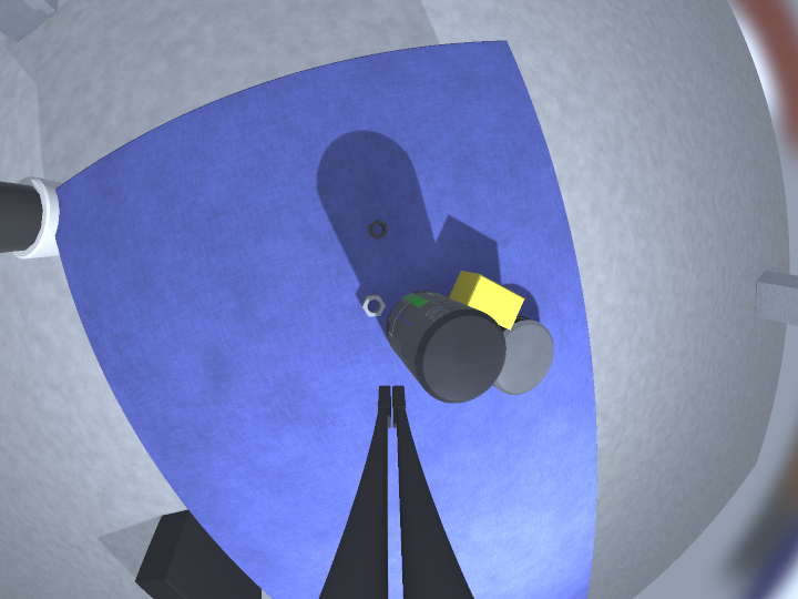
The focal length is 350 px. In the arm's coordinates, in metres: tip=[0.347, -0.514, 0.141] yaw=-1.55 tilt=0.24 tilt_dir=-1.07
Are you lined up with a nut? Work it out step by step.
Nut: at (378, 310)
Going straight down, the gripper lands at: (352, 322)
Error right in the picture ≈ 0.024 m
Error up in the picture ≈ 0.012 m
Picture right, in the arm's axes = (cos(yaw), sin(yaw)) = (cos(-1.55), sin(-1.55)) = (0.021, -1.000)
Picture up, in the arm's axes = (-sin(yaw), cos(yaw)) = (1.000, 0.021)
Move = error right × picture right + error up × picture up = 0.024 × (0.021, -1.000) + 0.012 × (1.000, 0.021) = (0.013, -0.024) m
New position = tip + move = (0.347, -0.514) + (0.013, -0.024) = (0.360, -0.538) m
Length of the move = √(0.013² + (-0.024)²) = 0.027 m
Lined up (within 0.02 m)? 0.027 ≥ 0.02, so no
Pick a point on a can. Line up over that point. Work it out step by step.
Can: at (447, 345)
Going straight down, the gripper lands at: (352, 322)
Error right in the picture ≈ 0.054 m
Error up in the picture ≈ 0.005 m (measured parallel to the ground, though from here the point appears below the landing spot)
Picture right, in the arm's axes = (cos(yaw), sin(yaw)) = (cos(-1.55), sin(-1.55)) = (0.021, -1.000)
Picture up, in the arm's axes = (-sin(yaw), cos(yaw)) = (1.000, 0.021)
Move = error right × picture right + error up × picture up = 0.054 × (0.021, -1.000) + 0.005 × (1.000, 0.021) = (0.006, -0.054) m
New position = tip + move = (0.347, -0.514) + (0.006, -0.054) = (0.353, -0.568) m
Length of the move = √(0.006² + (-0.054)²) = 0.054 m
Lined up before moving (within 0.02 m)? 0.054 ≥ 0.02, so no
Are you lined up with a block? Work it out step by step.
Block: at (487, 297)
Going straight down, the gripper lands at: (352, 322)
Error right in the picture ≈ 0.120 m
Error up in the picture ≈ 0.027 m
Picture right, in the arm's axes = (cos(yaw), sin(yaw)) = (cos(-1.55), sin(-1.55)) = (0.021, -1.000)
Picture up, in the arm's axes = (-sin(yaw), cos(yaw)) = (1.000, 0.021)
Move = error right × picture right + error up × picture up = 0.120 × (0.021, -1.000) + 0.027 × (1.000, 0.021) = (0.030, -0.119) m
New position = tip + move = (0.347, -0.514) + (0.030, -0.119) = (0.377, -0.633) m
Length of the move = √(0.030² + (-0.119)²) = 0.123 m
Lined up (within 0.02 m)? 0.123 ≥ 0.02, so no
